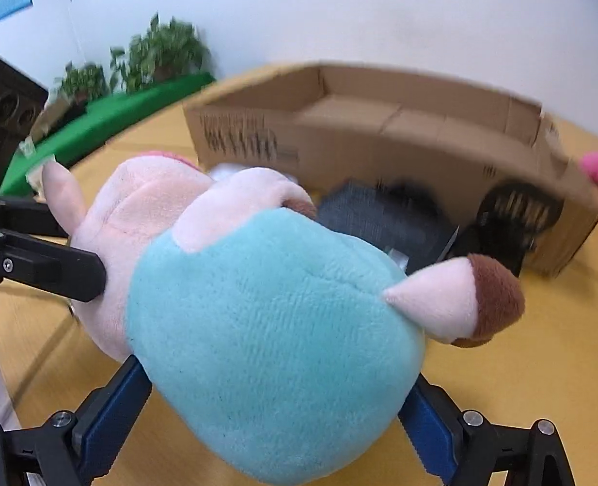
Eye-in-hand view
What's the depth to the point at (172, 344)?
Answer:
0.076 metres
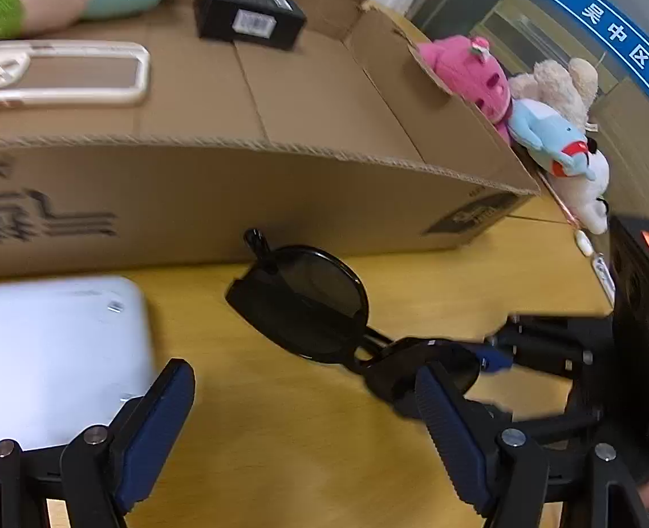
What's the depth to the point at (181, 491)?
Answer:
0.110 metres
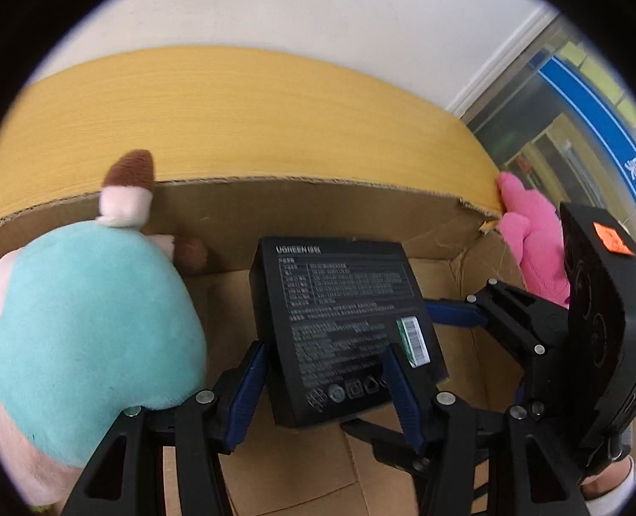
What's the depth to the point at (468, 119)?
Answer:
0.648 metres
